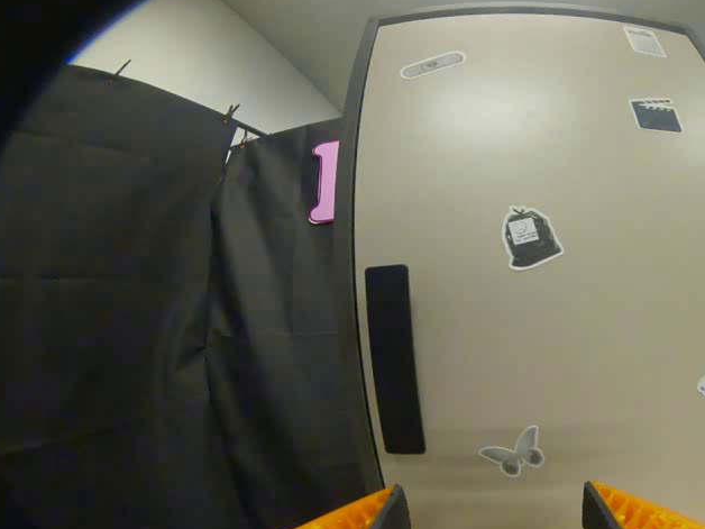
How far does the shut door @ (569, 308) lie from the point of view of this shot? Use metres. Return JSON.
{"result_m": 0.223}
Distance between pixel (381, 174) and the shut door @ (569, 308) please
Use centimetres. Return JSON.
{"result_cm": 19.5}
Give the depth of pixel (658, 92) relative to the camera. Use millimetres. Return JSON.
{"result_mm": 214}
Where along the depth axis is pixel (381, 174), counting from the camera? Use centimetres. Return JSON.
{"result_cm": 30.5}
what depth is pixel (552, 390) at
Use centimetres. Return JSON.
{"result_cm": 21.9}
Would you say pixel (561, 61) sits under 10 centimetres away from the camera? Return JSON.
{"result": false}
